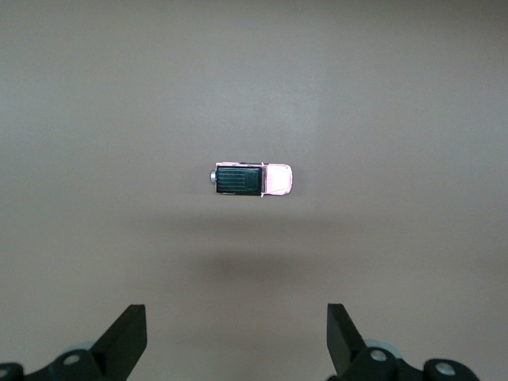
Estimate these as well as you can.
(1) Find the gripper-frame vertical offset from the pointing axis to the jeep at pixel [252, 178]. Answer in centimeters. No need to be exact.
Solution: Up by 6 centimeters
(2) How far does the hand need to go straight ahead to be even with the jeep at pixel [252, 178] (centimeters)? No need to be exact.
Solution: 32 centimeters
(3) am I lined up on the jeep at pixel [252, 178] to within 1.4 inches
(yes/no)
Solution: No
